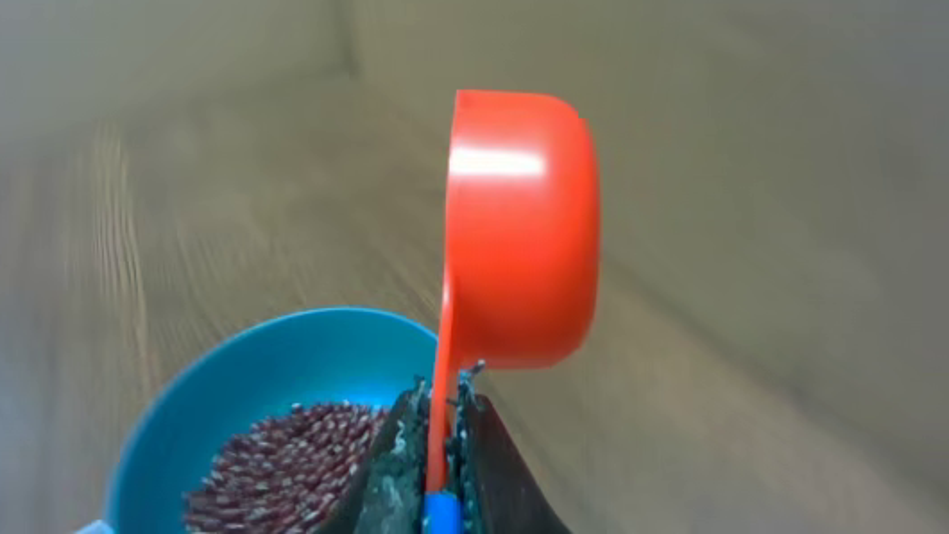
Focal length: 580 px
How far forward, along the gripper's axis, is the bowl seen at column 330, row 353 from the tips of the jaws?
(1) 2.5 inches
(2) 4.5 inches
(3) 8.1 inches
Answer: (3)
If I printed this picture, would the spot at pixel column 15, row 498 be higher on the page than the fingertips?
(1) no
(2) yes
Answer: (1)
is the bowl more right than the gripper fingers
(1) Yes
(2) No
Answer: (2)
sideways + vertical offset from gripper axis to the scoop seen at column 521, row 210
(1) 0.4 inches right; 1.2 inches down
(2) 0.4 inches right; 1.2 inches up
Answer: (2)
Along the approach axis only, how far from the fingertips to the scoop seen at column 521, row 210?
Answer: 0.7 inches
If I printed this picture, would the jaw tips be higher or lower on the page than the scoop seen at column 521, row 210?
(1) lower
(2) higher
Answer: (1)
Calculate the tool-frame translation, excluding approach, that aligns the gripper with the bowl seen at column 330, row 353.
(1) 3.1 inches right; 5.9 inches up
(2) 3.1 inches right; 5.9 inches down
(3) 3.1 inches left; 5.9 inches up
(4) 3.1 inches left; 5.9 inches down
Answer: (4)
